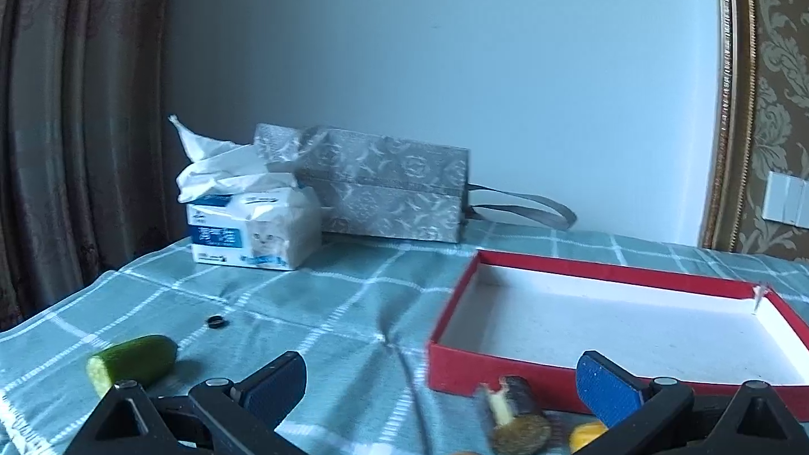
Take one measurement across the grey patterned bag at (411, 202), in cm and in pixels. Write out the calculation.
True span: about 11.8 cm
Endpoints: (407, 238), (420, 142)
Span in pixels = sqrt((420 - 407)^2 + (238 - 142)^2) = 97 px
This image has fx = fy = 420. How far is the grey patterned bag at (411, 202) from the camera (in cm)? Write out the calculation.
Depth = focal length * true span / span in pixels = 420 * 11.8 / 97 = 51.1 cm
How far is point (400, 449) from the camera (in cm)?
20.4
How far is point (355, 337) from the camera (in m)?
0.306
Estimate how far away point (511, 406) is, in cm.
20.0
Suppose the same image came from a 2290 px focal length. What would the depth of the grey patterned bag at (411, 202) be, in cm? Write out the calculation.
Depth = focal length * true span / span in pixels = 2290 * 11.8 / 97 = 278.6 cm
